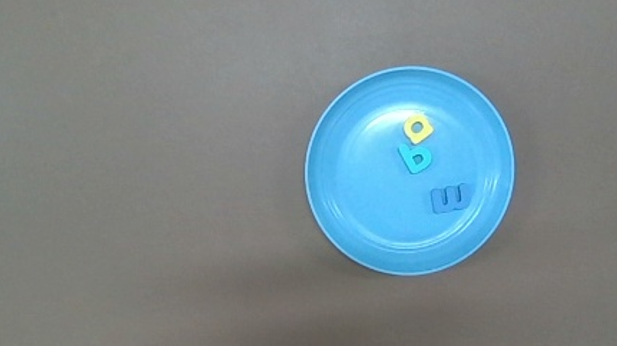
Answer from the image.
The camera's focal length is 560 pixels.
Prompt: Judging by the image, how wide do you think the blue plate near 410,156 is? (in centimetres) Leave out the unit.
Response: 19.6

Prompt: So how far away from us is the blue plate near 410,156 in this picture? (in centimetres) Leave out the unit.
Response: 53.4

